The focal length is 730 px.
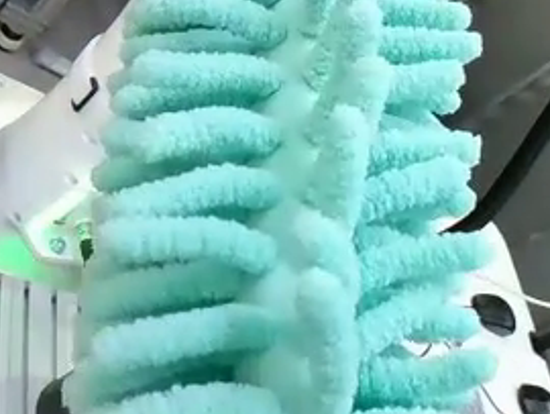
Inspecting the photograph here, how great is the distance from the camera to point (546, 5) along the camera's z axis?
2.350 m

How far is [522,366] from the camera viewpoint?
0.933m

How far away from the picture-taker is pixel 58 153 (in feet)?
1.616

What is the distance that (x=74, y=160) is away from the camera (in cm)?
48.9

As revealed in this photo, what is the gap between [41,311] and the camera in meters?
0.596
